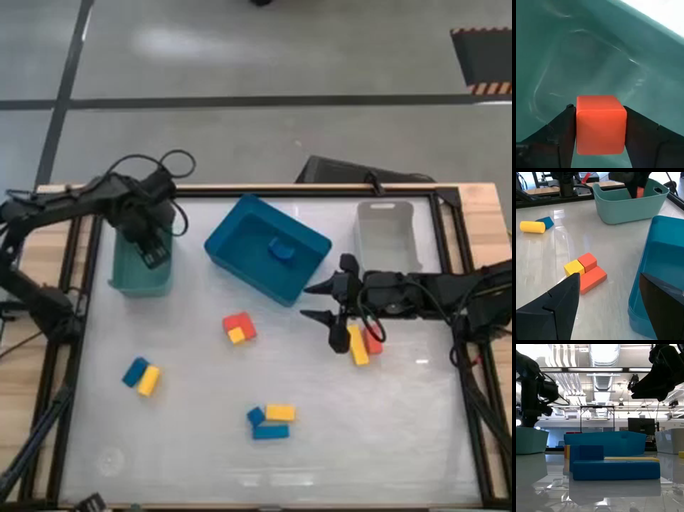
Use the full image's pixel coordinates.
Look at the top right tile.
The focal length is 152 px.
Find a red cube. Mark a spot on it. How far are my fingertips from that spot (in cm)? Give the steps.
Where the fingertips would meet: at (599, 111), depth ~ 11.0 cm
Red cube: at (601, 123), depth ~ 8.8 cm
Ahead = object depth - fingertip depth = 8.8 - 11.0 = -2.2 cm
Right of the fingertips ~ -0.1 cm
Down from the fingertips ~ 0.3 cm
Total distance = sqrt(ahead**2 + right**2 + down**2) = sqrt((-2.2)**2 + (-0.1)**2 + 0.3**2) = 2.2 cm
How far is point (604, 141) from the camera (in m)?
0.090
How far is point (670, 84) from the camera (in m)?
0.153
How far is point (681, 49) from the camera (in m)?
0.142
